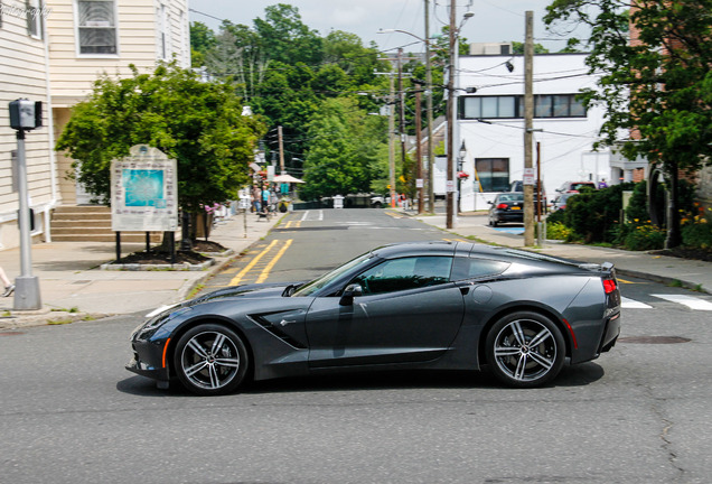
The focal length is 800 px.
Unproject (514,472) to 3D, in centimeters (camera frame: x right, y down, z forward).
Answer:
(100, 145, 504)

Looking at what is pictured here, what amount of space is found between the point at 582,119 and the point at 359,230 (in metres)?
31.6

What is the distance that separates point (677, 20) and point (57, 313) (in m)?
15.0

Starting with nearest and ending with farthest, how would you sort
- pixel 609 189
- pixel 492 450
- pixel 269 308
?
pixel 492 450
pixel 269 308
pixel 609 189

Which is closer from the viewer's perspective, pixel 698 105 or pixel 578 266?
pixel 578 266

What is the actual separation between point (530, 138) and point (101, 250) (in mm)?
13680

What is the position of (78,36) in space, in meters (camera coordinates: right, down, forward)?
(-8.63, -6.40, 24.81)

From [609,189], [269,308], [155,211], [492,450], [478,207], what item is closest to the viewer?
[492,450]

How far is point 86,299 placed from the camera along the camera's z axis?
44.0 ft

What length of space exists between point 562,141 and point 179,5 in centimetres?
3761

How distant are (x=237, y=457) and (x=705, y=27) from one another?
16734 mm

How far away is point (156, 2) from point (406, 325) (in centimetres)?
2112

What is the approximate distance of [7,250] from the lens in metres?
20.9

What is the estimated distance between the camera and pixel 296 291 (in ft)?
24.4

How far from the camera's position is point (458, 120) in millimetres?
56031

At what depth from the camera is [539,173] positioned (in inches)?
1071

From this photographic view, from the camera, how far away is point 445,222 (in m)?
42.9

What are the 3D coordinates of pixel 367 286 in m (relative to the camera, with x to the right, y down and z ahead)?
(0.10, 0.39, 7.09)

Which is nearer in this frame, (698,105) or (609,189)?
(698,105)

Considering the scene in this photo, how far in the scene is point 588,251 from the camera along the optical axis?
891 inches

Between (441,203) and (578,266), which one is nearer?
(578,266)

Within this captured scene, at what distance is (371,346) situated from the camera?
6957 millimetres

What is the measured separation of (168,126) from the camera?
57.2 ft
